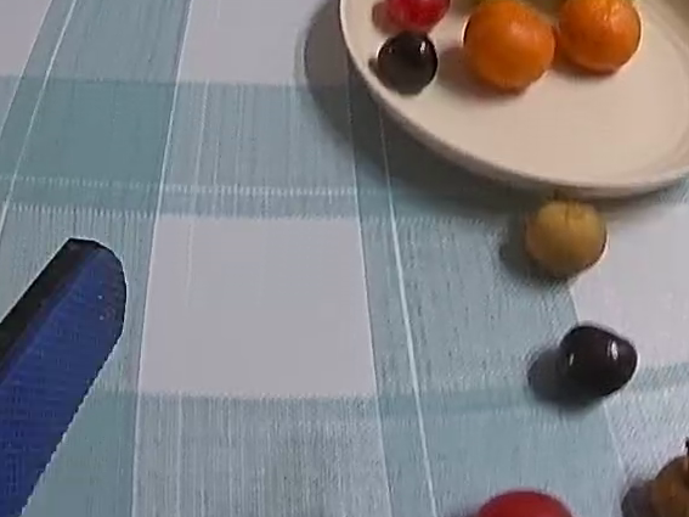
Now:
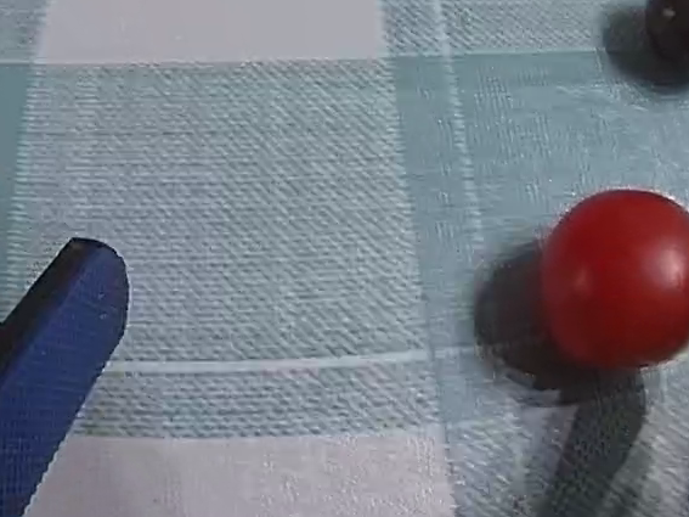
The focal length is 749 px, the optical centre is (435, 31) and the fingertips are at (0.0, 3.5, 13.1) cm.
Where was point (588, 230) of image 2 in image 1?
[496, 515]
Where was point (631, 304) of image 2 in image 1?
out of view
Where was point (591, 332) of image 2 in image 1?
out of view
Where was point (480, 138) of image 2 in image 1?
[437, 447]
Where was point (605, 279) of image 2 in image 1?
out of view
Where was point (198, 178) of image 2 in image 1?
[253, 472]
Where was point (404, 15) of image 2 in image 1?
[388, 362]
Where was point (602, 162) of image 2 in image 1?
[520, 462]
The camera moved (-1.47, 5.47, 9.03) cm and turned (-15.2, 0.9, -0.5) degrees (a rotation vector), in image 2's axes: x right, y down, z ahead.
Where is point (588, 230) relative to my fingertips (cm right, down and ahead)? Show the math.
In image 1: (496, 515)
Lens distortion: significant, but it mostly cancels in the depth
Without the rotation = (496, 515) rotated by (15.2, -0.9, 0.5) degrees = (475, 270)
Disparity in x = 475 - 588 = -113 px
Pixels from centre = 475 - 435 = 40 px
Depth = (focal length · move right - pixels from centre · move ahead) / disparity = (749 · (-1.47) - 40 · 9.03) / (-113) = (-1101.03 - 361.2) / (-113) = -1462.23 / (-113) = 12.9 cm
Right of the camera ≈ 2.7 cm
Down from the camera ≈ 3.6 cm
From the fingertips = (right, down, depth) - fingertips = (2.7, 3.6, 12.9) - (0.0, 3.5, 13.1) = (2.7, 0.1, -0.2) cm
Is that point where the fingertips would close? maybe
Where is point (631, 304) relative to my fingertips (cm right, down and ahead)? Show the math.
In image 1: out of view, so can't triangulate
Depth by eye ≈ 12.3 cm
Right of the camera ≈ 3.5 cm
Down from the camera ≈ 4.8 cm
From the fingertips = (right, down, depth) - fingertips = (3.5, 4.8, 12.3) - (0.0, 3.5, 13.1) = (3.5, 1.3, -0.8) cm
Is that point where the fingertips would close? maybe
